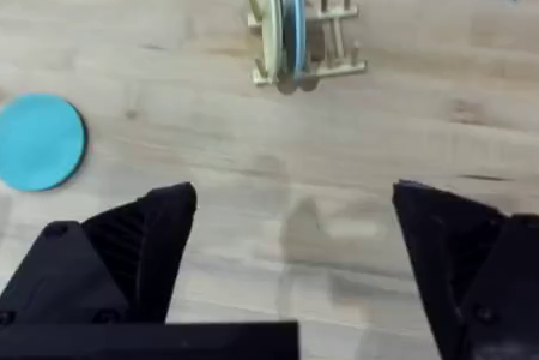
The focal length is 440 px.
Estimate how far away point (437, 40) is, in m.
0.50
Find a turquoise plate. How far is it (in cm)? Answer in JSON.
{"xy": [38, 142], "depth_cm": 51.2}
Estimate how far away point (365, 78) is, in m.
0.50
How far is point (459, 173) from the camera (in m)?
0.48
